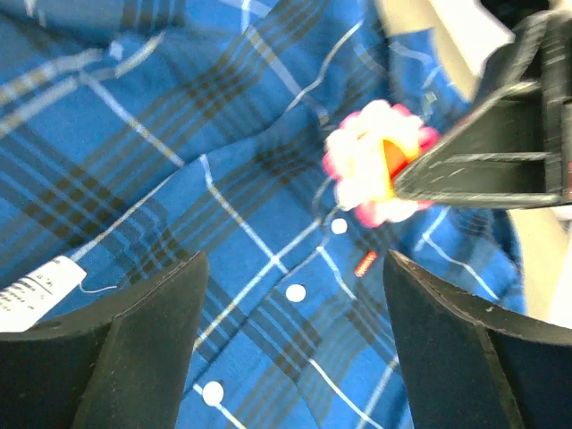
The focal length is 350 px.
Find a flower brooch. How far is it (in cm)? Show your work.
Pixel: (382, 138)
Endpoints: (370, 226), (387, 102)
Size in pixels = sqrt((387 - 370)^2 + (226 - 102)^2) = 125 px
Actual size: about 7.1 cm
Depth = focal length * actual size / size in pixels = 350 * 7.1 / 125 = 19.9 cm
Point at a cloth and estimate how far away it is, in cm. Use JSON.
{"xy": [165, 124], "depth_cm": 23.3}
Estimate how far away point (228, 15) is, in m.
0.261
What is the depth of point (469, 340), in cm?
7.4
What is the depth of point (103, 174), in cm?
20.7
